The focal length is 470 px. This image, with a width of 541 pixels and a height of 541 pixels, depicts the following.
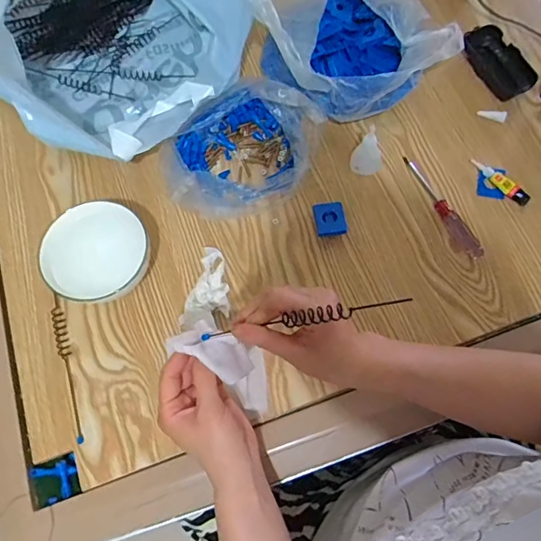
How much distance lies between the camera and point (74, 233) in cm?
49.7

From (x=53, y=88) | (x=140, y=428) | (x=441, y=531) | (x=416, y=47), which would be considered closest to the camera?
(x=441, y=531)

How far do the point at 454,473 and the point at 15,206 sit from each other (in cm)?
58.7

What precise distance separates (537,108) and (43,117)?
0.608 metres

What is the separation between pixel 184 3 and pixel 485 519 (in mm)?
640

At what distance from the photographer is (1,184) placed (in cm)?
60.9

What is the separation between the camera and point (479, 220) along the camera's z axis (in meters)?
0.543

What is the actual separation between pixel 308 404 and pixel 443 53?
16.65 inches

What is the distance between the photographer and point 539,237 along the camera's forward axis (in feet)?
1.773

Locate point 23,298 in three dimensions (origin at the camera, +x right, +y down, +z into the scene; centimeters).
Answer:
(-28.6, 3.3, 55.2)

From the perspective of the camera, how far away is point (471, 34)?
62.3 cm

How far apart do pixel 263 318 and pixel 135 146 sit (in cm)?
30.0

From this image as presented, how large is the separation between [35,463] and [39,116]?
1.228 ft

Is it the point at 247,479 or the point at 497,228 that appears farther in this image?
the point at 497,228

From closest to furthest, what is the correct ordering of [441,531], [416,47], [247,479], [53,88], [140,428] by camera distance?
1. [441,531]
2. [247,479]
3. [140,428]
4. [416,47]
5. [53,88]

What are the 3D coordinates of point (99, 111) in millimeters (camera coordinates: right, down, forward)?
(-226, -212, 628)

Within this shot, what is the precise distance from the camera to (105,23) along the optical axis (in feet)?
2.198

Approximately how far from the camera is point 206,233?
56.5cm

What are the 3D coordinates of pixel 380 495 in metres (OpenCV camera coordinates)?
(0.109, 0.223, 0.464)

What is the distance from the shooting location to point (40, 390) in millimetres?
517

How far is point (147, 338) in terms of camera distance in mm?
528

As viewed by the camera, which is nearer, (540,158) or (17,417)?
(17,417)

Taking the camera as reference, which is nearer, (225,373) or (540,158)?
(225,373)
